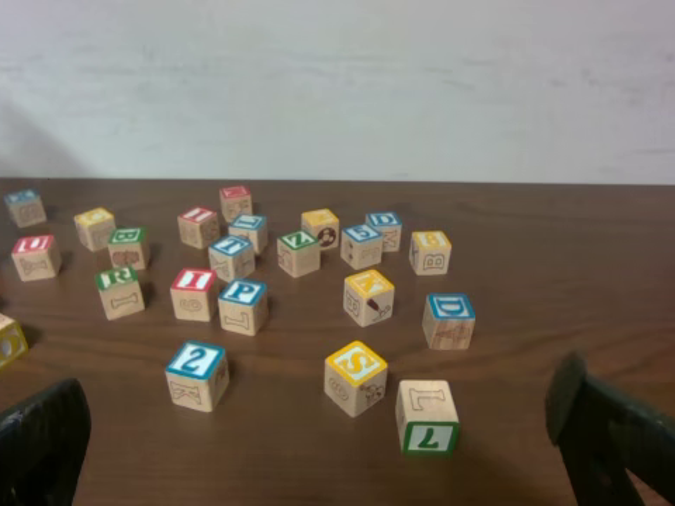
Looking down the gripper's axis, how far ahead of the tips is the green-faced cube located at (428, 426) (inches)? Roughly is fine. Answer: ~5 inches.
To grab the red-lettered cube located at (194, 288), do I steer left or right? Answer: Left.
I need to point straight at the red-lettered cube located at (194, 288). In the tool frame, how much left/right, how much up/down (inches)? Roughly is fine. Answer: Left 4 inches; down 4 inches.
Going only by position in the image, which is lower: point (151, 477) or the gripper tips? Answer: Point (151, 477).
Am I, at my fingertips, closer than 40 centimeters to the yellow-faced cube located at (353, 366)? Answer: Yes.
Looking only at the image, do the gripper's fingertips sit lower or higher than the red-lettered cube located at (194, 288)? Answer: Lower.
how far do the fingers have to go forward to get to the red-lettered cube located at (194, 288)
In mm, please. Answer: ~236 millimeters.
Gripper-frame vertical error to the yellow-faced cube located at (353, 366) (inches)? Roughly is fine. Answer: Down 4 inches.
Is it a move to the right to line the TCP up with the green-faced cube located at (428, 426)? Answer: Yes.
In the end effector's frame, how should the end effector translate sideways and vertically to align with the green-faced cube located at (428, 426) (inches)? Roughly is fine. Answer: Right 2 inches; down 5 inches.
